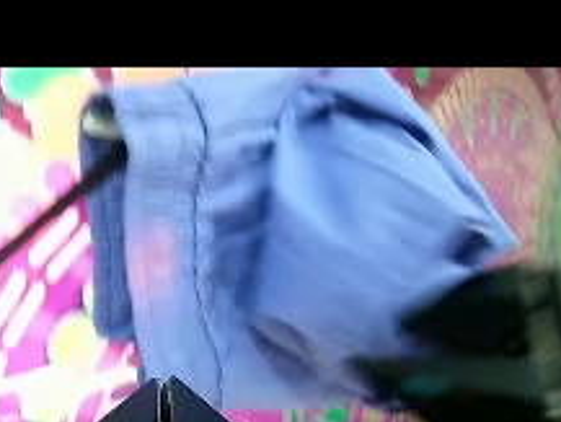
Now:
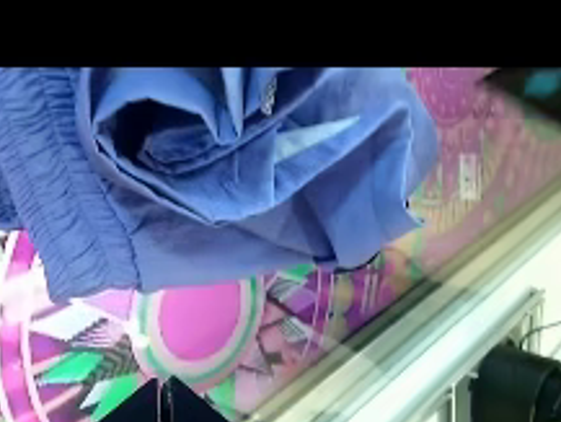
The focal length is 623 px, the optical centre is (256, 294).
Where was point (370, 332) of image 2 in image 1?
out of view
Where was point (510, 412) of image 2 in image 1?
out of view
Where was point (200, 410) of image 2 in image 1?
on the gripper
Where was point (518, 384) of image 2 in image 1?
out of view
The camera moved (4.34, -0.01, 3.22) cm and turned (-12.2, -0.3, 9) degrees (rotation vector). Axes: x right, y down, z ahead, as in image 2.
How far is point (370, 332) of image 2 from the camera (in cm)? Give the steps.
In image 1: out of view, so can't triangulate
Estimated depth ~ 66.3 cm
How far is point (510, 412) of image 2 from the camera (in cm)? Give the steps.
In image 1: out of view, so can't triangulate
Estimated depth ~ 77.1 cm
